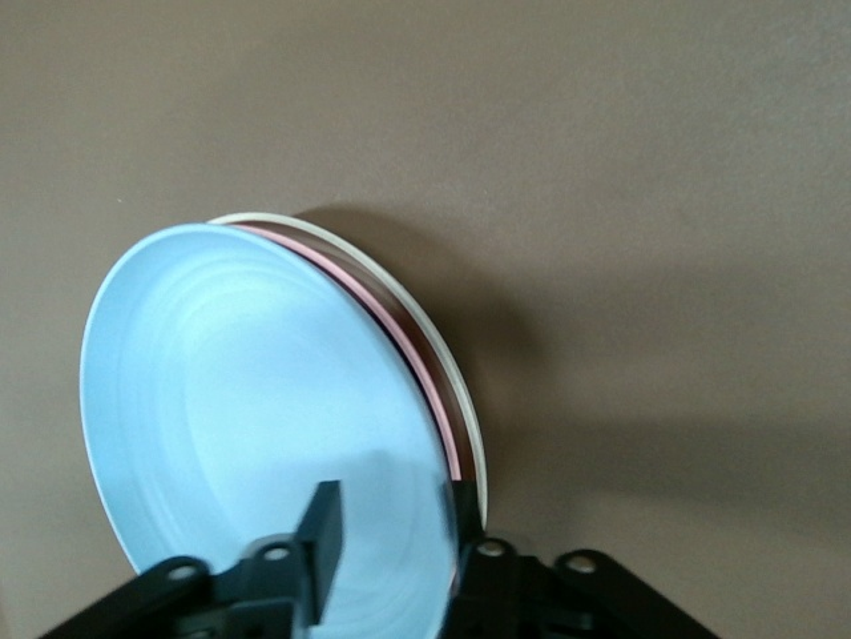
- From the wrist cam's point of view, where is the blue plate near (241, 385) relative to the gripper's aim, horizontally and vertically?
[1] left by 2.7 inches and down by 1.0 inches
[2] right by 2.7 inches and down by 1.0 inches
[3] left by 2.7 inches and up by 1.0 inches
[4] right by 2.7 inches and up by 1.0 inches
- [3]
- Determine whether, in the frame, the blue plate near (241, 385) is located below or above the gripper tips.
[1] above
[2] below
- [1]
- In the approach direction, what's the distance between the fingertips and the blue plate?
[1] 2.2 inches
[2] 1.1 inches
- [1]
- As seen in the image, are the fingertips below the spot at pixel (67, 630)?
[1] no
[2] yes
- [1]
